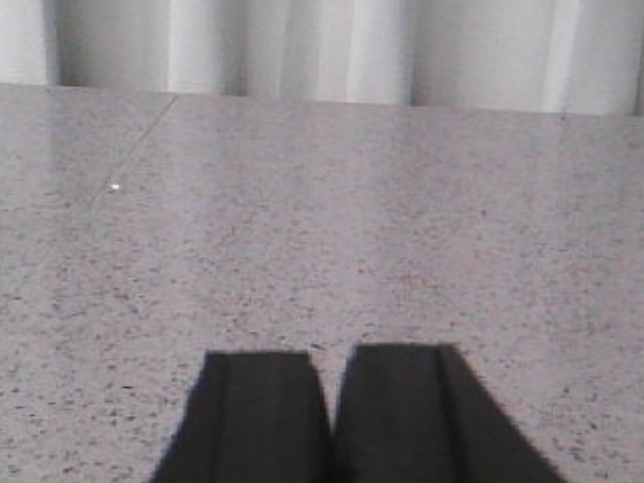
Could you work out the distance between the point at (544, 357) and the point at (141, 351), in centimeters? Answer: 15.1 centimeters
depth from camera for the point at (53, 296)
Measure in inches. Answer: 16.1 inches
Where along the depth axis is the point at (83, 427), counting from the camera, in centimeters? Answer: 32.5 centimeters
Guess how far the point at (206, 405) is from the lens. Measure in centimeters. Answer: 9.6 centimeters
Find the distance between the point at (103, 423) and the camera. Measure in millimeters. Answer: 328 millimeters
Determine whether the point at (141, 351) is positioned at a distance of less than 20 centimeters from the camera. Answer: No
